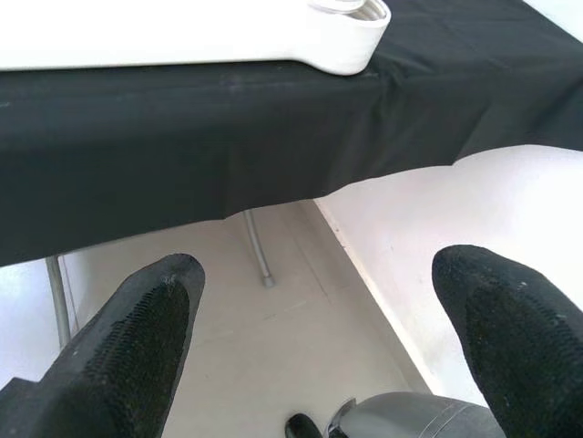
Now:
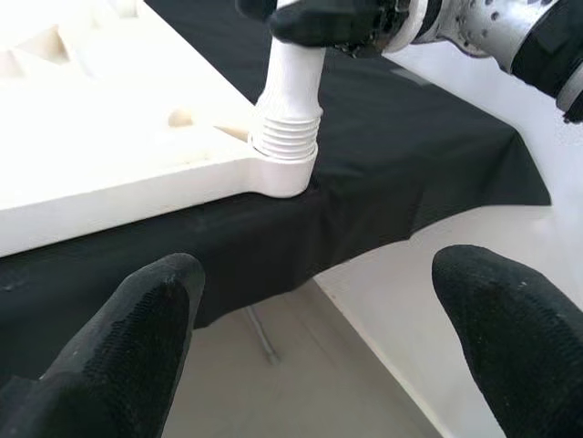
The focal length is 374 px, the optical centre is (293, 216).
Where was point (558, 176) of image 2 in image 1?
out of view
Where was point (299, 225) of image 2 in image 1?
[347, 115]
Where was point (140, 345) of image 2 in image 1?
on the gripper
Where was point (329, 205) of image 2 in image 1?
[385, 98]
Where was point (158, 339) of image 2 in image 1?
on the gripper
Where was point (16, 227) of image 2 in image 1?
out of view
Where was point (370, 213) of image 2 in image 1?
[423, 122]
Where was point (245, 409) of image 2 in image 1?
[235, 325]
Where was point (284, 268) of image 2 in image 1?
[318, 167]
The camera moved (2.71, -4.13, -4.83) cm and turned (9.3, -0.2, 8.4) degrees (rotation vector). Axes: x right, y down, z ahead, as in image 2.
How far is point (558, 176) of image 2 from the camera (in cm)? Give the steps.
Match in image 1: out of view, so can't triangulate
Depth by eye ~ 49.7 cm
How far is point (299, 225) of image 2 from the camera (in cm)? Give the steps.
Match in image 1: (347, 115)
Lens distortion: small
Corrected for the turn = (347, 115) rotated by (-9.3, 0.2, -8.4) degrees = (336, 171)
Disparity in y = 171 - 225 = -54 px
Pixels from centre = 171 - 216 = -45 px
Depth = (focal length * move down - pixels from centre * move ahead) / disparity = (374 * (-4.13) - (-45) * (-4.83)) / (-54) = (-1544.62 - 217.35) / (-54) = -1761.97 / (-54) = 32.6 cm
